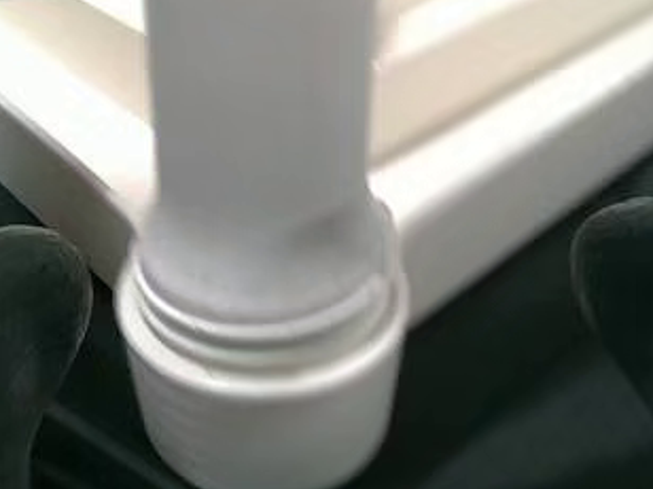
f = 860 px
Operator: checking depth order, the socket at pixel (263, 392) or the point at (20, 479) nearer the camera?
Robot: The point at (20, 479).
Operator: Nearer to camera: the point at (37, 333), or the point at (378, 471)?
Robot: The point at (37, 333).
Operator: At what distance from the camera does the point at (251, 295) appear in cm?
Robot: About 13.0 cm.
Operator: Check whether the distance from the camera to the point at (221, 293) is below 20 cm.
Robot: Yes.
